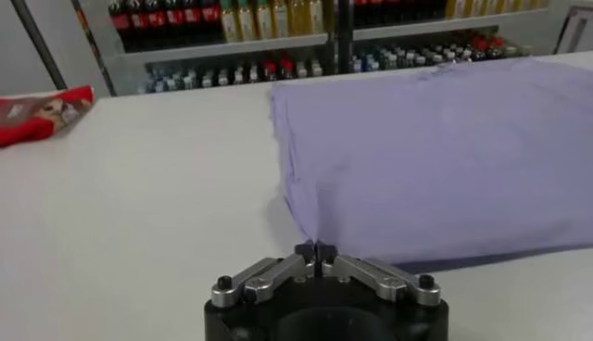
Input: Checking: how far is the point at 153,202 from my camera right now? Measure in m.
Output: 0.338
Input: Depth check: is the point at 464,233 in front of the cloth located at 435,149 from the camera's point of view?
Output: yes
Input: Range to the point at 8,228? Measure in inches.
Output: 12.6
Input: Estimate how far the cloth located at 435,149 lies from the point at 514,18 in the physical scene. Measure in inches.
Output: 54.1
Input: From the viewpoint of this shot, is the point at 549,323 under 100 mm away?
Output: no
